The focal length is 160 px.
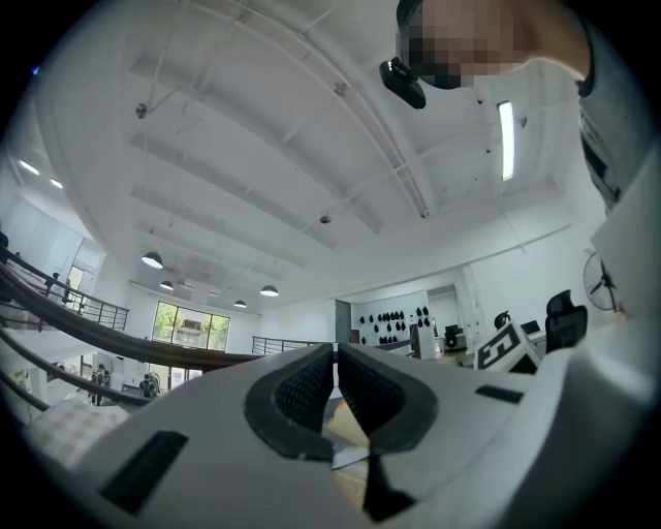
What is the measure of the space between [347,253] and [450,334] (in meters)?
5.740

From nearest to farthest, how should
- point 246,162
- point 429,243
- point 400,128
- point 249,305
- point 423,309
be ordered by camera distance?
point 400,128 → point 246,162 → point 429,243 → point 423,309 → point 249,305

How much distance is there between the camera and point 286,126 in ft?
5.651

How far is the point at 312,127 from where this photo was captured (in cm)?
176.0

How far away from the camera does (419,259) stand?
299.1 cm

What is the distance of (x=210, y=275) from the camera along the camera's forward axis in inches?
212.12

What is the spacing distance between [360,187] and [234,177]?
2.387m

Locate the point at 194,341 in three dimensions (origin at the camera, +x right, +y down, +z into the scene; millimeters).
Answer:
(-5513, 3075, 4627)

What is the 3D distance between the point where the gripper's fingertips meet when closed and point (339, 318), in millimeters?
4848

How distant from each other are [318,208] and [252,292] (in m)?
5.433

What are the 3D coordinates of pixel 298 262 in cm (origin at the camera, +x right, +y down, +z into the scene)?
(-114.7, -6.3, 524.4)

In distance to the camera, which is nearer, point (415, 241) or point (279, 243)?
point (415, 241)

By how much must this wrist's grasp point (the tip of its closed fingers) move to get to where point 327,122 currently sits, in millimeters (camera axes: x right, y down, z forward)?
(-71, -2019, 1588)

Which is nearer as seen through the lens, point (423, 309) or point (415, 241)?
point (415, 241)

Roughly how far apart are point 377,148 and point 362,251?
2.557 metres

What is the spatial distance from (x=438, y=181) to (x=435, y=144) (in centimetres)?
74.7

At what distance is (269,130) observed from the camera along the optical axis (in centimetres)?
174.5

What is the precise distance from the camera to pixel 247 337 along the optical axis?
19.175 ft

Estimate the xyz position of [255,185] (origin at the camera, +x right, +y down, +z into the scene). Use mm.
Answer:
(-1499, -1551, 2662)

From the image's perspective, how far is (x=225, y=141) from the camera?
1.779m

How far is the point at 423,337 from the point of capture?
400.4 cm

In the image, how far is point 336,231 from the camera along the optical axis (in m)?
3.983

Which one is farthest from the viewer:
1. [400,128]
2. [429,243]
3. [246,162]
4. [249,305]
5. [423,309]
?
[249,305]

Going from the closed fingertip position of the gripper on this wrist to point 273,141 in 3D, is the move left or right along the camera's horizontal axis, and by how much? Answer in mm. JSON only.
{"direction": "left", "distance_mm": 871}

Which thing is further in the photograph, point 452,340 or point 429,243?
point 452,340

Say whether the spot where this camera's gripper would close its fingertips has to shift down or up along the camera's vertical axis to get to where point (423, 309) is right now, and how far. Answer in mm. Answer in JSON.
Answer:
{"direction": "down", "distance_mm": 1320}

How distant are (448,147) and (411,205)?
1244 millimetres
